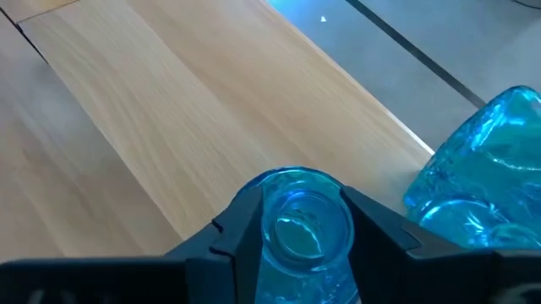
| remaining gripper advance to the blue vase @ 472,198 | 2.5 centimetres |
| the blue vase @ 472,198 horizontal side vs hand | Right |
